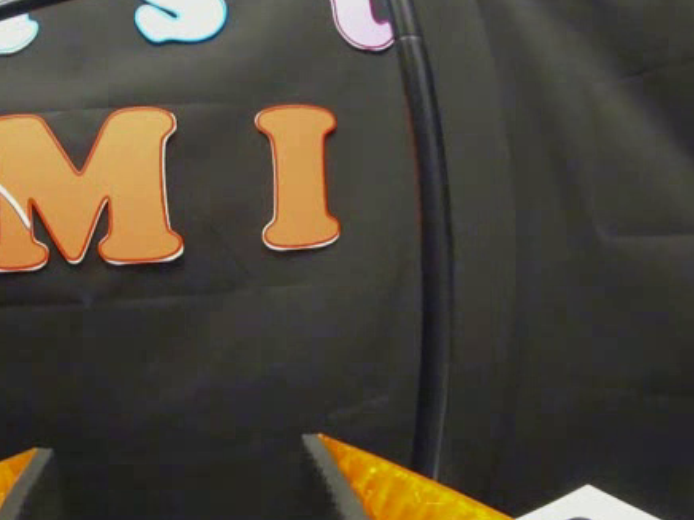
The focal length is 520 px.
**Question:** Does the camera see the spot at (x=397, y=417) from a shorter distance than the spot at (x=204, y=409)? Format: JSON
**Answer:** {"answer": false}

**Question:** Depth estimate for the spot at (x=164, y=170), please. (in cm) Roughly is fine. Format: JSON
**Answer:** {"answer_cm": 94}

**Question:** How far back from the lens is the spot at (x=500, y=433)? (in cm) Roughly is fine. Format: JSON
**Answer:** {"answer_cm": 139}

**Question:** What depth would a depth sensor at the camera report for the spot at (x=142, y=331)? (in cm) Roughly is fine. Format: JSON
**Answer:** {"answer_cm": 94}

**Question:** What is the distance between the camera and the spot at (x=191, y=231)? (in cm) Roughly is fine. Format: JSON
**Answer:** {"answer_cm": 97}

